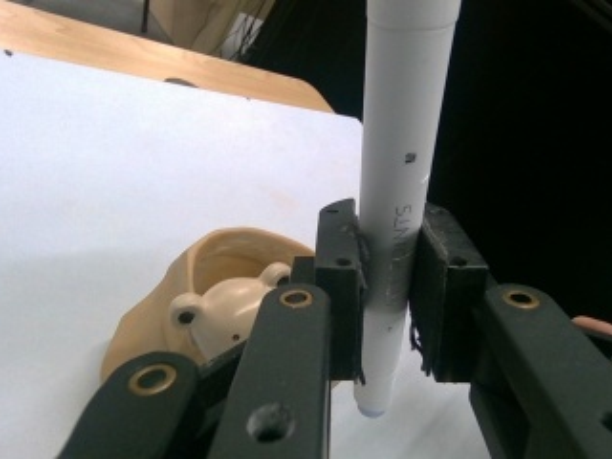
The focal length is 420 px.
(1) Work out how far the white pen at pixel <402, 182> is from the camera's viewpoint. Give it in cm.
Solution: It's 8.2 centimetres away.
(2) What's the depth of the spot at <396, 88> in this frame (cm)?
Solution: 7.1 centimetres, roughly.
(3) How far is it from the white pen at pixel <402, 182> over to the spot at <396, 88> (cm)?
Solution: Best guess: 1.9 centimetres.
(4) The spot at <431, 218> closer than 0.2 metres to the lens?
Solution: yes
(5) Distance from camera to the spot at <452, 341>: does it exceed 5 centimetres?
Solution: yes
